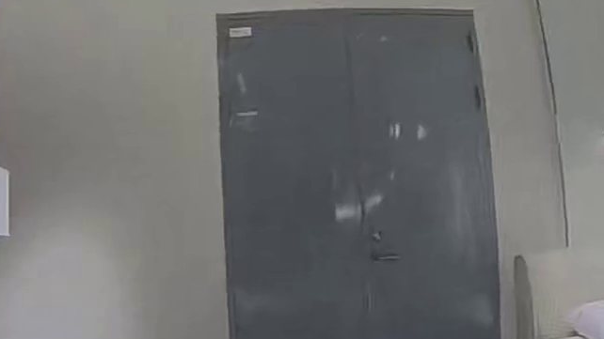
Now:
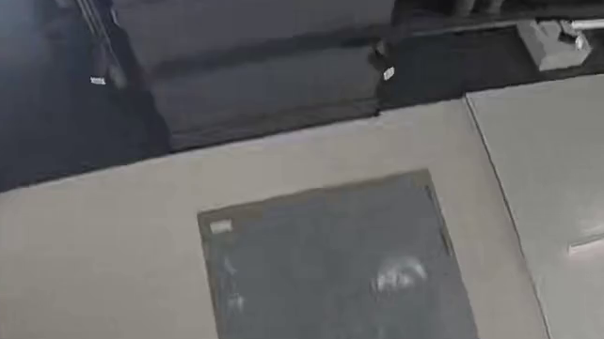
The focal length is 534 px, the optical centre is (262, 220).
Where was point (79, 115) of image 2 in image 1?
out of view
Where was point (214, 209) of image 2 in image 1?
[235, 14]
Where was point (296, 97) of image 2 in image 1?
out of view
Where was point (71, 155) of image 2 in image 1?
out of view
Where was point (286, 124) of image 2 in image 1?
out of view
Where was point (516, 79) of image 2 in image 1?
out of view
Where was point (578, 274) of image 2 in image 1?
out of view
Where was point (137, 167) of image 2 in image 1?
out of view
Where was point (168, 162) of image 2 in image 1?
out of view
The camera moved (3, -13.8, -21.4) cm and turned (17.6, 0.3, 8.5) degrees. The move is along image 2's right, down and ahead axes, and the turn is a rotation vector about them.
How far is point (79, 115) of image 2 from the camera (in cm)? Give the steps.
In image 1: out of view, so can't triangulate
Estimated depth ≈ 354.8 cm
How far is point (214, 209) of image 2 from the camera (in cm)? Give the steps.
In image 1: (235, 14)
Lens distortion: too large to triangulate
Estimated depth ≈ 323.0 cm
